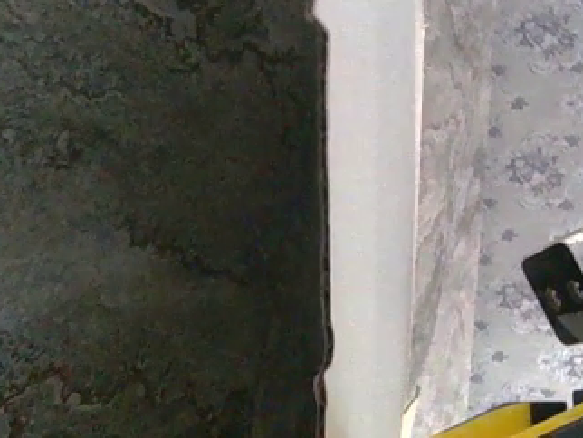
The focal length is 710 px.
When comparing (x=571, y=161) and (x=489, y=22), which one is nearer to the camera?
(x=489, y=22)

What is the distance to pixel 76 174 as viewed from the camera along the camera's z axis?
0.122 meters

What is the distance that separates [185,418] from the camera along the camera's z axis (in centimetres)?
16.3

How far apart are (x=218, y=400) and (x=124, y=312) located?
5.0 centimetres

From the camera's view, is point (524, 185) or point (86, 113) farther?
point (524, 185)

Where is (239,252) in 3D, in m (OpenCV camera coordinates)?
(-0.013, 0.008, 0.180)

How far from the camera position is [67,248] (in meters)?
0.122

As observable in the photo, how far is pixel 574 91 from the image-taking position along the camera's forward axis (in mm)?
578

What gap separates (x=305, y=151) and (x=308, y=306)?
51 millimetres

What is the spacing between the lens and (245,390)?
190mm

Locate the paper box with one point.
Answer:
(366,152)

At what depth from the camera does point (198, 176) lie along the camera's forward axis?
15.8 centimetres

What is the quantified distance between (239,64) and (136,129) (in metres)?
0.043

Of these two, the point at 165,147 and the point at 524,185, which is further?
the point at 524,185

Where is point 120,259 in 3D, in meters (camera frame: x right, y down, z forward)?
(-0.032, 0.008, 0.136)

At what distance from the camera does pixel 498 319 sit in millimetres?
640

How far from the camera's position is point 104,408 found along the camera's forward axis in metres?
0.136

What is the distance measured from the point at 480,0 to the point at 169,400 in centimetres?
36.8
